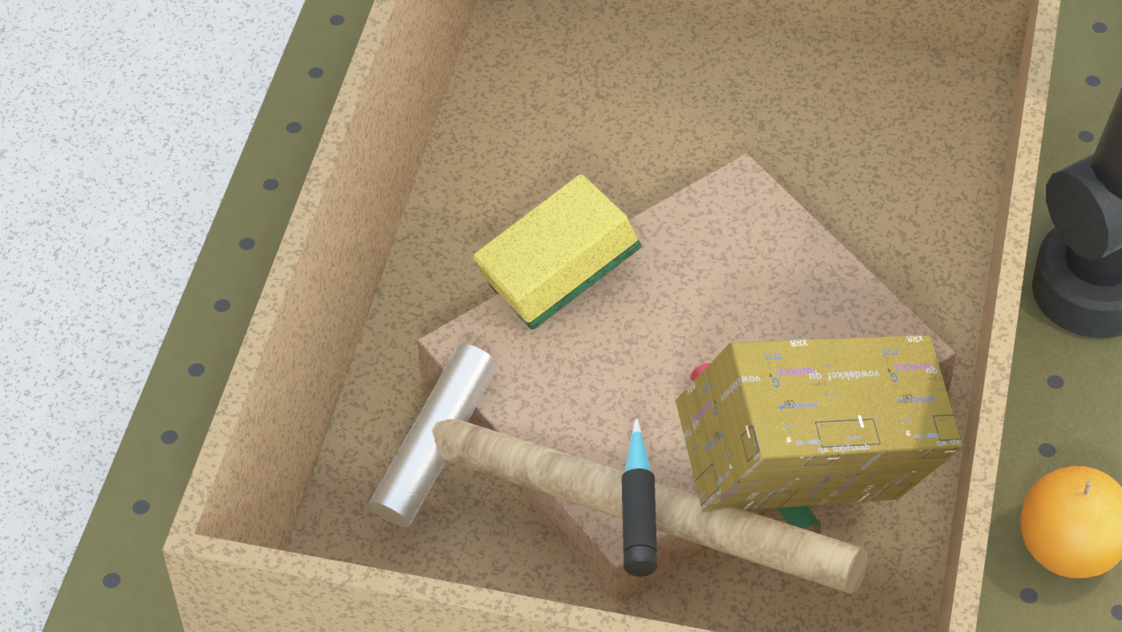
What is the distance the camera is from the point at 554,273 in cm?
140.3

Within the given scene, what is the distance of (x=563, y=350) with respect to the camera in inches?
55.57

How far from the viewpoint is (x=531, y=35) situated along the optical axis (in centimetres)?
162.8

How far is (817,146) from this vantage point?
1.561 m

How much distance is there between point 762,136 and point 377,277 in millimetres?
278

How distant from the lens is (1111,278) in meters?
1.438

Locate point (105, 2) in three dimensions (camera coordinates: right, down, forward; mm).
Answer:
(-508, -349, 2638)

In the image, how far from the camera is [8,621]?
2148 millimetres

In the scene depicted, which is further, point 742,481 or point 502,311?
point 502,311

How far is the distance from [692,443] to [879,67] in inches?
16.85

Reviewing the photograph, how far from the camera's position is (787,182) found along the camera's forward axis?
1.542 m

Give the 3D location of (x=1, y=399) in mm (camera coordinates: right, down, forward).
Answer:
(-545, 81, 2302)

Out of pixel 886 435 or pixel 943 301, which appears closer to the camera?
pixel 886 435

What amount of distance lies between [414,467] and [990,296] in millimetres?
351

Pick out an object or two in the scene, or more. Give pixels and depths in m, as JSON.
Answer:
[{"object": "hammer", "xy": [587, 484], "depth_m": 1.307}, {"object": "sponge", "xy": [557, 251], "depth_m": 1.411}]

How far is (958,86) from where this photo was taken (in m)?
1.593

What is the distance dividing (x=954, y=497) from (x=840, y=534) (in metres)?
0.073

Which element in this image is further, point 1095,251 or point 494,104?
point 494,104
